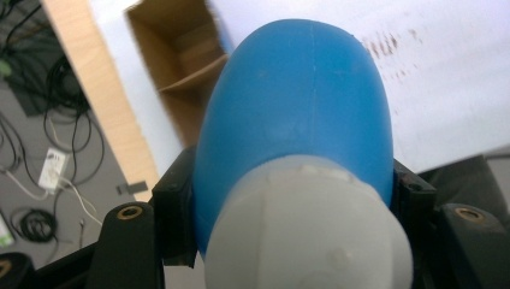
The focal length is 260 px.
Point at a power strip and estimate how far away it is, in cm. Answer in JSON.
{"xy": [55, 163], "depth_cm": 124.3}
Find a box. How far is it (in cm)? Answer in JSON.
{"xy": [172, 23], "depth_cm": 38.9}
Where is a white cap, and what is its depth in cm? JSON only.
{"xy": [308, 231], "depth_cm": 5.0}
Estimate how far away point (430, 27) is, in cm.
43.5
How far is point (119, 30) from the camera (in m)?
0.480
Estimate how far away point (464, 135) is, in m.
0.465
